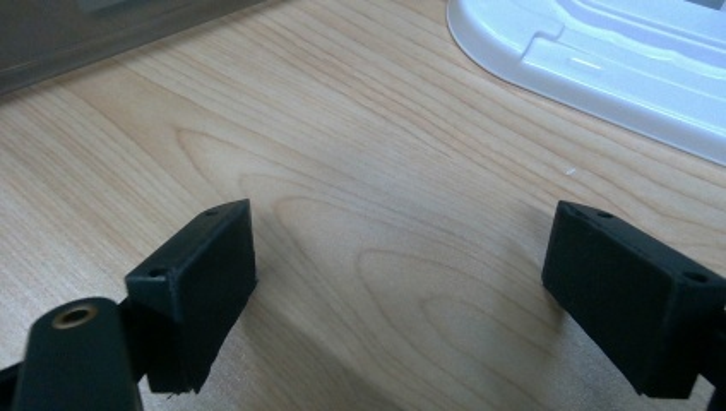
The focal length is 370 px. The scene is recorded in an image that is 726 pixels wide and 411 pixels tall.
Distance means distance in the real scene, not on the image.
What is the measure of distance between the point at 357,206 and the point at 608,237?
6.4cm

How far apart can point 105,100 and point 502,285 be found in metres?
0.146

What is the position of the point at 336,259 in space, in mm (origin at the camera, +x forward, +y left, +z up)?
(104, 7, -15)

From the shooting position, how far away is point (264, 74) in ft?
0.450

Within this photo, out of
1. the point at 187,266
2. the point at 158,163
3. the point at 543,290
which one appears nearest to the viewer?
the point at 187,266

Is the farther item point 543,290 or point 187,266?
point 543,290

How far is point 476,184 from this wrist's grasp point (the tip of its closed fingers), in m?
0.030

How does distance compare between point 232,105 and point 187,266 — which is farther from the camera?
point 232,105

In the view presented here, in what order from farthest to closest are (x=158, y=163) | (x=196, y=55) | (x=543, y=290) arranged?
1. (x=196, y=55)
2. (x=158, y=163)
3. (x=543, y=290)

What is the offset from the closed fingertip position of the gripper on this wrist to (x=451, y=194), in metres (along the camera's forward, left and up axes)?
(0.001, -0.018, 0.010)

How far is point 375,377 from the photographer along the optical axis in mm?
90

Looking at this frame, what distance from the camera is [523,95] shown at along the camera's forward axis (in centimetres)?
13.2

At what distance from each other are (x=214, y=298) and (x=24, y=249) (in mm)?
78

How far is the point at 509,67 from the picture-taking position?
0.131m

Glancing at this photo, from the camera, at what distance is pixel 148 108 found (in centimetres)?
13.0

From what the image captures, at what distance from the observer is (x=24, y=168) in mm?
119

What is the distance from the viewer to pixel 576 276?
7.9 cm

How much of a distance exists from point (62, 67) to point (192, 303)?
13.4 cm

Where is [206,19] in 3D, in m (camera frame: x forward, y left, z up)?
(0.152, 0.064, 0.076)

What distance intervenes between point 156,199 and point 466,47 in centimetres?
12.0

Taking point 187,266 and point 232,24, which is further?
point 232,24

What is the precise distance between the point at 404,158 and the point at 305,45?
0.211 ft

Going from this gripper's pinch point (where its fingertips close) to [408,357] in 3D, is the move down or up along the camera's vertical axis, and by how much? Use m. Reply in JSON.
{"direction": "down", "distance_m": 0.031}

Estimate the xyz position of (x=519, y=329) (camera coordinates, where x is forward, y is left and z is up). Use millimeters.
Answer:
(94, -40, -32)

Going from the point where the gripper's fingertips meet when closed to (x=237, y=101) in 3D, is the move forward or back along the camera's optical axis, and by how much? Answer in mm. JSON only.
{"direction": "forward", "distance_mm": 19}

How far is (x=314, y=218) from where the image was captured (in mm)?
110

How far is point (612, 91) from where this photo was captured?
121 mm
